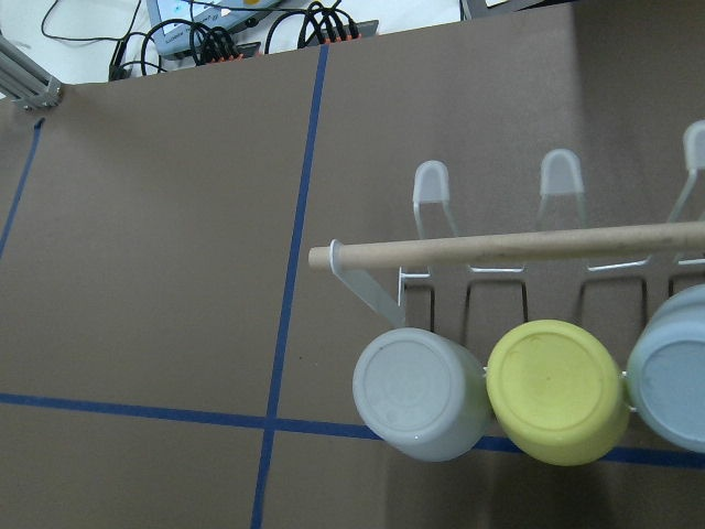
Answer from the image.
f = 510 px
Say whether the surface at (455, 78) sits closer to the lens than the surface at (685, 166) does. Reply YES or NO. NO
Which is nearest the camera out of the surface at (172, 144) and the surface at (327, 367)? I'd say the surface at (327, 367).
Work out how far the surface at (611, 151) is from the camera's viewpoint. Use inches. The depth is 16.5 in.
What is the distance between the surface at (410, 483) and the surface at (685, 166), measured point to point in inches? Roughly 12.8 in in a straight line.
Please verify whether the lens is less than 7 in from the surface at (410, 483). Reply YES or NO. NO
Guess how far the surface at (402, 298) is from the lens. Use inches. It's about 16.8 in away.
